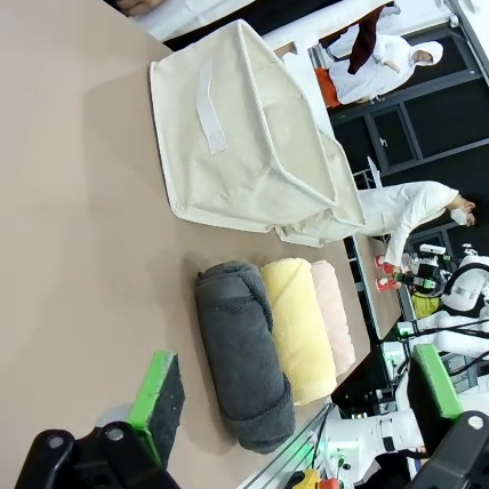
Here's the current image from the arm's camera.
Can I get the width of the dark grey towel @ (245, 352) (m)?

Best guess: 0.074 m.

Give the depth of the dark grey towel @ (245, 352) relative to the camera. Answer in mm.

Close to 413 mm.

